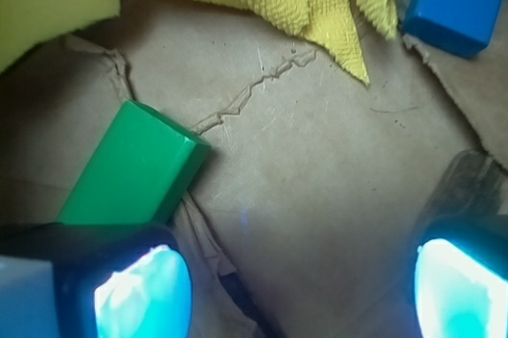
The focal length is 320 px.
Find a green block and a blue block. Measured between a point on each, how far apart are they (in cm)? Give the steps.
Green block: at (137, 176), depth ~ 9.7 cm
Blue block: at (452, 11), depth ~ 10.9 cm
Gap across the image ~ 11.9 cm
Depth gap = 10.9 - 9.7 = 1.2 cm
Straight-line distance = sqrt(gap across the image**2 + depth gap**2) = sqrt(11.9**2 + 1.2**2) = 12.0 cm
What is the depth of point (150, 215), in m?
0.095
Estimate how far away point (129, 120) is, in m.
0.099
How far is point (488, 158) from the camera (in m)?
0.113
